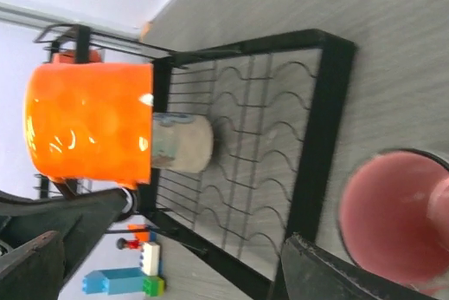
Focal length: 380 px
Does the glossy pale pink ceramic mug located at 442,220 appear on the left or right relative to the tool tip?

To line up with the glossy pale pink ceramic mug located at 442,220, the gripper must shift right.

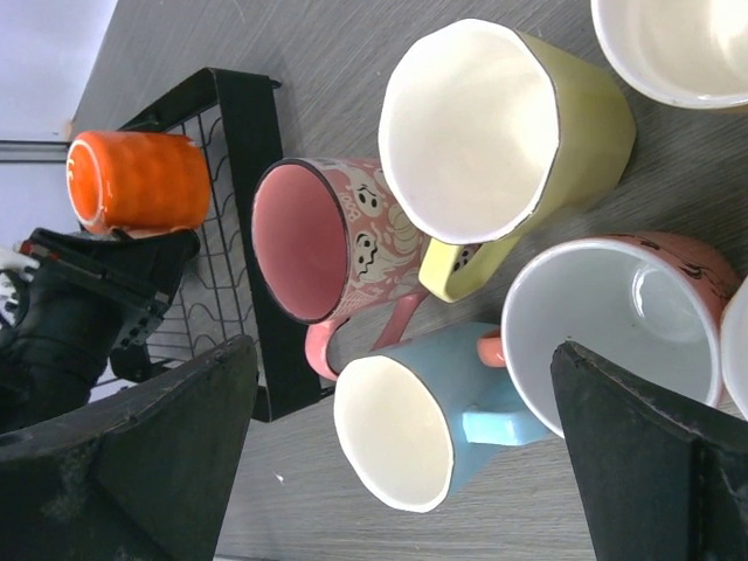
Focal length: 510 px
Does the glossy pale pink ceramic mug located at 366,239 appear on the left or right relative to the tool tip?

To line up with the glossy pale pink ceramic mug located at 366,239, the gripper must shift left.

